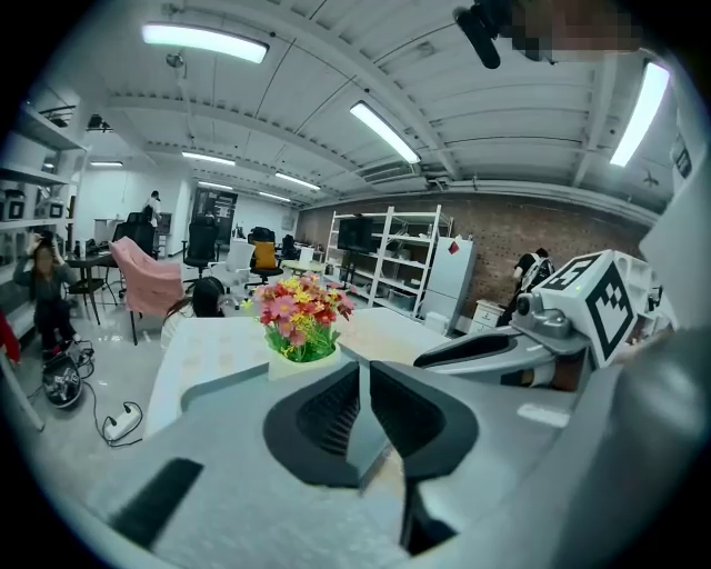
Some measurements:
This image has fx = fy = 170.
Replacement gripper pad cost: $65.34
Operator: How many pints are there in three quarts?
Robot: Six pints
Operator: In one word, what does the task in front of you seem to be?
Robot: Grasping
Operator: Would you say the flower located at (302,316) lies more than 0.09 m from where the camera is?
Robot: yes
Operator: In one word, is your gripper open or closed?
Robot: Closed
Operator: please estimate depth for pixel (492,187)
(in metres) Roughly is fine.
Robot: Along the camera's viewing axis, pixel (492,187) is 2.1 m out.
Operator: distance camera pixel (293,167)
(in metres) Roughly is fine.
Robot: The camera is separated from pixel (293,167) by 3.8 m.
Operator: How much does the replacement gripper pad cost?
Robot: The replacement gripper pad costs $65.34.
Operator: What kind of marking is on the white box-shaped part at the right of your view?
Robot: It has black-and-white square markers, like printed fiducial tags.
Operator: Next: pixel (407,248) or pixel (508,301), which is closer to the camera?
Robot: Comparing how far pixel (407,248) and pixel (508,301) are from the camera, the nearer is pixel (508,301).
